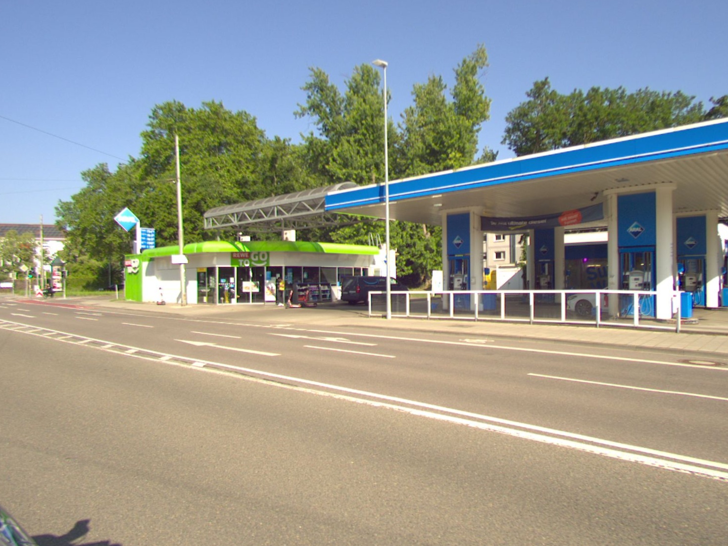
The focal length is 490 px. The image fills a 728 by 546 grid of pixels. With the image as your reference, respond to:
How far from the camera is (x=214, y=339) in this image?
45.3 ft

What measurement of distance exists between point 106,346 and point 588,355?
11.0 metres

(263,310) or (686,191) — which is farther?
(263,310)

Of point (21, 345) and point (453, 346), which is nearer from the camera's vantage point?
point (453, 346)

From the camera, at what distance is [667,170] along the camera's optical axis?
48.6 feet

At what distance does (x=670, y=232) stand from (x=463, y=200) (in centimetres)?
780

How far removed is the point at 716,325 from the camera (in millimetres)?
14453

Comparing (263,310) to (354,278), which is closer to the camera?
(263,310)

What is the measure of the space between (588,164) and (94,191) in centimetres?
7795

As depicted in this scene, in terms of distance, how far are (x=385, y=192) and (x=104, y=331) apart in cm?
1135

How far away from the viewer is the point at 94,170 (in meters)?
75.9

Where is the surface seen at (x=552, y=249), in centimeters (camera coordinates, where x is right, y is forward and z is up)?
(1106, 2837, 135)

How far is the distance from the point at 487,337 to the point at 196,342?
788 cm

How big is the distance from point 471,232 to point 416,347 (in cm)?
1147

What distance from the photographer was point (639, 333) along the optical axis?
1256 centimetres

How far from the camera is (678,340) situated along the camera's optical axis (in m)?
11.3

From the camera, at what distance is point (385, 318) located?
20.1 metres

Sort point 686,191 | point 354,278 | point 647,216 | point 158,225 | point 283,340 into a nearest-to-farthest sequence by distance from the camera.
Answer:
point 283,340
point 647,216
point 686,191
point 354,278
point 158,225

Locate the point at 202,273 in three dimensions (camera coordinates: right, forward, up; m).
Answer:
(-10.67, 33.43, -0.04)

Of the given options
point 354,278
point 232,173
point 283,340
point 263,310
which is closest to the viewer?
point 283,340

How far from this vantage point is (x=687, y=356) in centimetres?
988

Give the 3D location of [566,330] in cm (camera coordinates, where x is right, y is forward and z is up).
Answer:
(581, 1382, -160)

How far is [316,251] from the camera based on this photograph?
32.6 meters
